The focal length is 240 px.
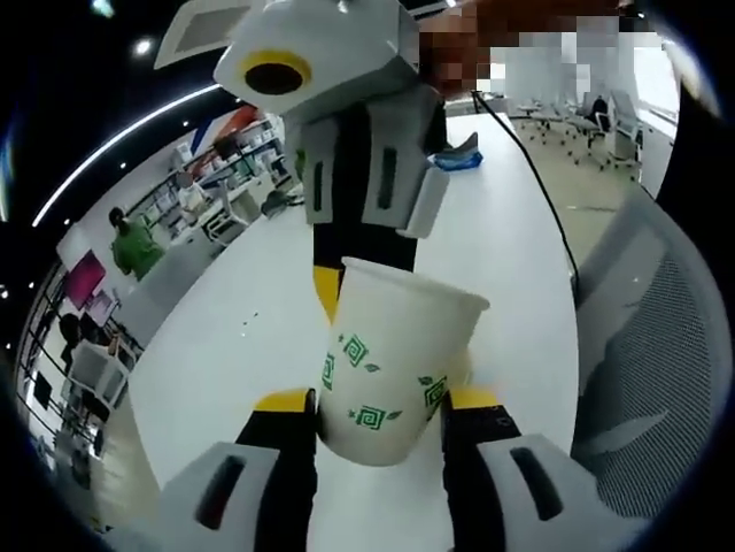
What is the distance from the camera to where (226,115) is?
379.3 centimetres

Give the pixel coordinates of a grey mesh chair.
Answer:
(655,357)

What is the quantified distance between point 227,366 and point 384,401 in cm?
46.7

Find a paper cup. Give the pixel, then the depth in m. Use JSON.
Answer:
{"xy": [396, 362], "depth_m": 0.080}

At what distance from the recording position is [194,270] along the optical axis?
893 mm

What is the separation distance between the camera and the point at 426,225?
0.10 meters

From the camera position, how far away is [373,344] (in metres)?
0.08

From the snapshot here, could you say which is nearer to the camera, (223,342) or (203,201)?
(223,342)

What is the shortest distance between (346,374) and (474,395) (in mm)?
56

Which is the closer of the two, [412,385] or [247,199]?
[412,385]

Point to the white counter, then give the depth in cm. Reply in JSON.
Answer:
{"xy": [505, 230], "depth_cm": 42.1}

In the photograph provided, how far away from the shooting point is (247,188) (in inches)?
101.48

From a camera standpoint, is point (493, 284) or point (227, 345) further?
point (227, 345)

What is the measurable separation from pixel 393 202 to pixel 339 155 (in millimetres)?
46

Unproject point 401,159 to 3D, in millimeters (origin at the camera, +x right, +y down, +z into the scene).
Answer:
(12, -49, 93)

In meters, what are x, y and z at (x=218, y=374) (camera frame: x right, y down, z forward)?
(-0.322, 0.203, 0.401)

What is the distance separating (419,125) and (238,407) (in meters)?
0.45

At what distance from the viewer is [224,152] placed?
2975mm

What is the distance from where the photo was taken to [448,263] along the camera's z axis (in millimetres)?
413

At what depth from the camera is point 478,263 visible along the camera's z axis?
38.6 centimetres
